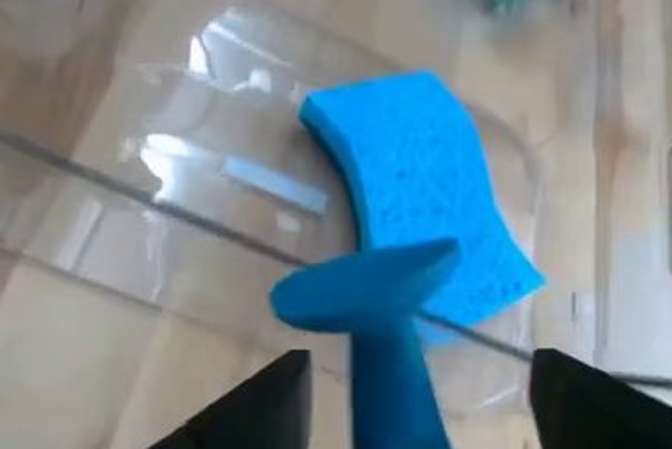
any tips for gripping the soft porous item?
Squeeze lightly by opposite edges, it compresses easily.
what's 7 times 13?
91
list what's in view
A blue sponge, a clear plastic container or package, a blue T-shaped piece, a thin dark rod or cord, black gripper fingers and a wooden surface.
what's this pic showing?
A wrist camera view looking down at a wavy blue sponge on clear plastic over a wooden surface, with a blue T-shaped piece in the foreground.
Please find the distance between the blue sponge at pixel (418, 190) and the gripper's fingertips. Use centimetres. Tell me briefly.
About 12.6 cm straight-line.
